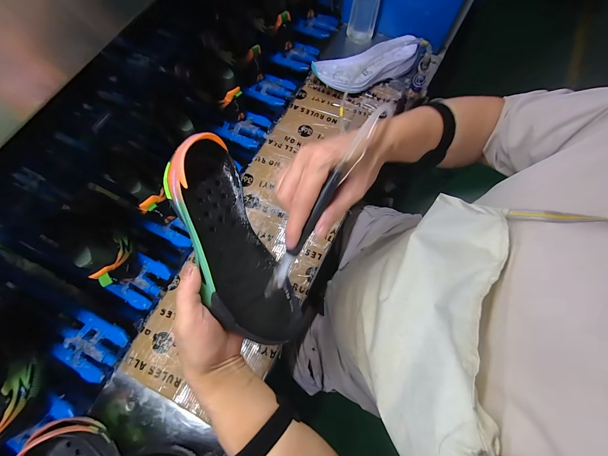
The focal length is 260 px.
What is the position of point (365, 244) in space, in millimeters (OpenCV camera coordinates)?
(138, 37, 578)

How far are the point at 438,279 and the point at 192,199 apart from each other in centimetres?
27.7

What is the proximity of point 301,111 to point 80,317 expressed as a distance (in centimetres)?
63.8

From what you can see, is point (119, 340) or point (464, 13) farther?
point (464, 13)

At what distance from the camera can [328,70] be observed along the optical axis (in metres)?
0.621

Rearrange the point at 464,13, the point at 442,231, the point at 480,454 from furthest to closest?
the point at 464,13
the point at 442,231
the point at 480,454

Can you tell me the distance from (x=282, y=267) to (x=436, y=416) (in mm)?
185

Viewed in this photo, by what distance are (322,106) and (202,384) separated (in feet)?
1.948

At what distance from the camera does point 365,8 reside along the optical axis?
2.118ft

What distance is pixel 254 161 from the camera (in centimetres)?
56.7

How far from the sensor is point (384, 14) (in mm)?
766

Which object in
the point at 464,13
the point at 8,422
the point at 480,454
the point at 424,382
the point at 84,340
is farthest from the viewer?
the point at 464,13

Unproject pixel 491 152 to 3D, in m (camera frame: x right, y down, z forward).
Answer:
(0.248, -0.099, 0.342)

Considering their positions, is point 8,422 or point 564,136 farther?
point 8,422

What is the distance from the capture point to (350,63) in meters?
0.638

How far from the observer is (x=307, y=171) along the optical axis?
0.234 m

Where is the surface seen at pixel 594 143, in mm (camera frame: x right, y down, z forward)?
(247, -72, 220)

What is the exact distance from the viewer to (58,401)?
0.457 m

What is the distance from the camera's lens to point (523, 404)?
170 mm

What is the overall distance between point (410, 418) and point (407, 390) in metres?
0.021

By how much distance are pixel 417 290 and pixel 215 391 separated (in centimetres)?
23.6

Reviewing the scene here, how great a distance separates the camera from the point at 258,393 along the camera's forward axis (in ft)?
0.929
